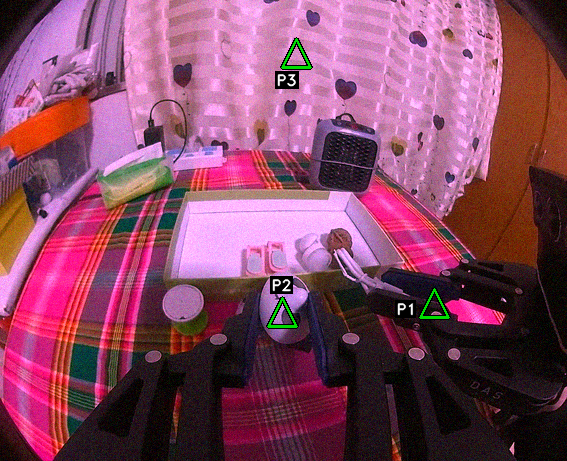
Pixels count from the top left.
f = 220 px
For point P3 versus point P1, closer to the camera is point P1.
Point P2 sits 11.0 cm from the camera.
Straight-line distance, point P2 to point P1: 8.7 cm.
